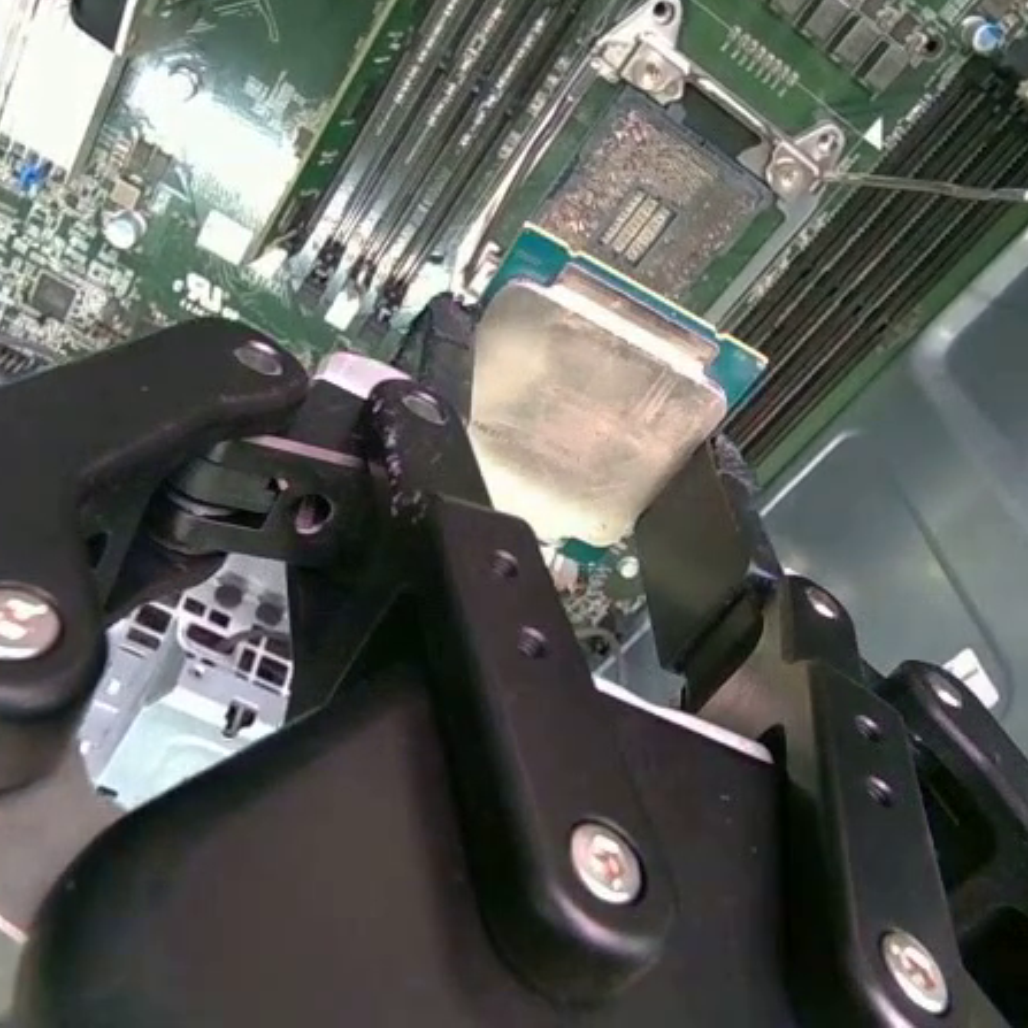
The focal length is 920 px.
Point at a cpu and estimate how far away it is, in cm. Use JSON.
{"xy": [589, 394], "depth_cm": 14.5}
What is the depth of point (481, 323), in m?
0.139
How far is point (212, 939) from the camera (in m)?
0.052
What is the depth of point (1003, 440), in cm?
22.9
